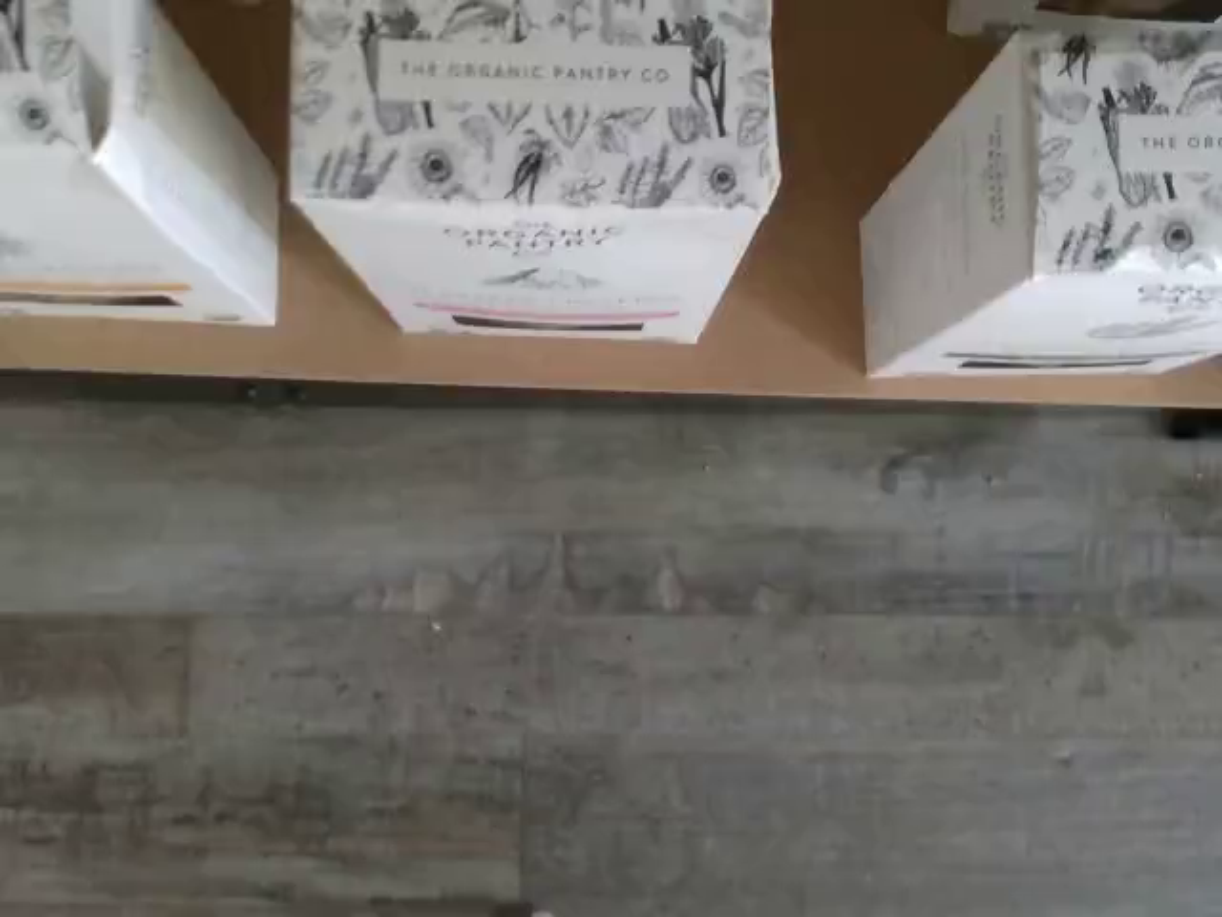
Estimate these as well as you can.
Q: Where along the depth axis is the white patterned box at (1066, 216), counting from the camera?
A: 11.3 inches
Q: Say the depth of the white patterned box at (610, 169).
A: 11.3 inches
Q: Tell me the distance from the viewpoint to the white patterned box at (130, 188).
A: 12.1 inches
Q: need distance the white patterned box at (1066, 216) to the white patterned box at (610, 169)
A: 4.5 inches
